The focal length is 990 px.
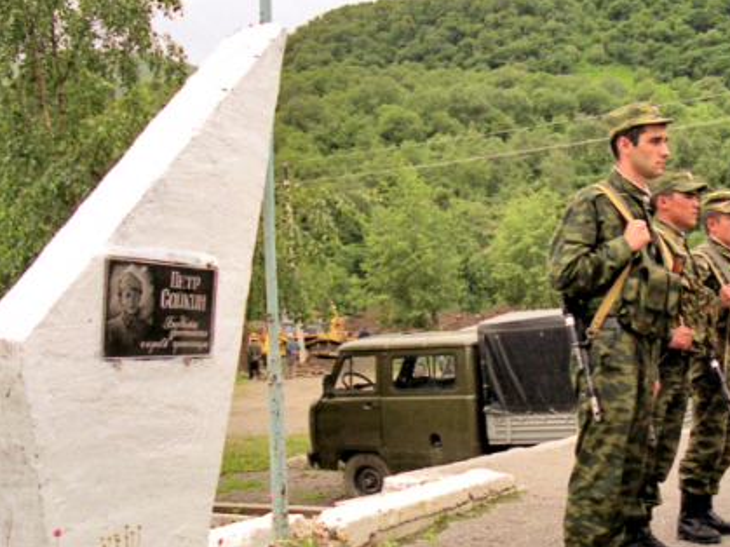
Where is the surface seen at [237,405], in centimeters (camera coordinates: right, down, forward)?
(-345, 362, 2731)

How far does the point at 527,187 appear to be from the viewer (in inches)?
2885

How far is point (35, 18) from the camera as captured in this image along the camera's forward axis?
654 inches

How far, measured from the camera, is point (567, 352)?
11.6 m

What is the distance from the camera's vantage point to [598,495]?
4.05 meters

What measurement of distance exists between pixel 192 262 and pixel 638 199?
6.50ft

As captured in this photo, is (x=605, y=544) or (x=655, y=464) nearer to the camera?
(x=605, y=544)

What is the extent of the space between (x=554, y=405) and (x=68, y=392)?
8.96m

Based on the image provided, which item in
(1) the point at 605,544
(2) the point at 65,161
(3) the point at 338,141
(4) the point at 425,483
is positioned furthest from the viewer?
(3) the point at 338,141

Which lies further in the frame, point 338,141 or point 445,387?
point 338,141

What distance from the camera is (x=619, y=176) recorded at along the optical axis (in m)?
4.41

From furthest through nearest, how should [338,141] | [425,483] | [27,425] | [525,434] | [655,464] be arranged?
[338,141] → [525,434] → [425,483] → [655,464] → [27,425]

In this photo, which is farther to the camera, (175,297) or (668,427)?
(668,427)

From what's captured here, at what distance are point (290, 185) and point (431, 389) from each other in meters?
4.85

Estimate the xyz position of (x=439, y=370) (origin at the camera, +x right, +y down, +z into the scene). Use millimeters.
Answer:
(936, 1204, 12201)

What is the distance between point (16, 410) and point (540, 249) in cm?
4875

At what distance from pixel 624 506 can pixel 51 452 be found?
2.38 meters

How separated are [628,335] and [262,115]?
1.87 m

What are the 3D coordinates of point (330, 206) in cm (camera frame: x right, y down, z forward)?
(-54, -108, 1632)

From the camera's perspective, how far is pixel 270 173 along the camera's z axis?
503 centimetres

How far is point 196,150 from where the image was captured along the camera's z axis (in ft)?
13.2

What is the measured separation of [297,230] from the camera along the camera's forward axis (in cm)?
1570

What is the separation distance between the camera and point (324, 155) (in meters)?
68.0
